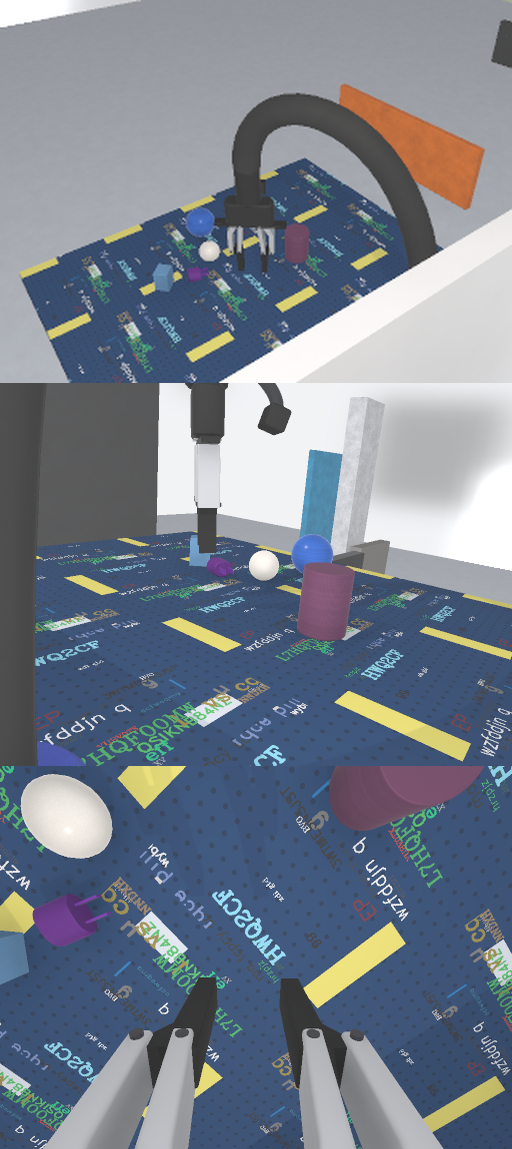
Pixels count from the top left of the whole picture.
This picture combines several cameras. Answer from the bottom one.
how much further forward from the jaw tips to the charger at (66, 920)
(A) 0.150 m
(B) 0.042 m
(C) 0.080 m
B
How far is the fingertip position from the ball at (66, 816)?
(A) 0.043 m
(B) 0.063 m
(C) 0.132 m
(D) 0.091 m
C
Tell me the sideways distance I'd have to cover to line up with the charger at (66, 920).
(A) 0.117 m to the left
(B) 0.117 m to the right
A
Give the vertical distance between the gripper's pointing direction and the charger at (66, 920) in the hand-mounted camera view.
(A) 0.032 m down
(B) 0.032 m up
B
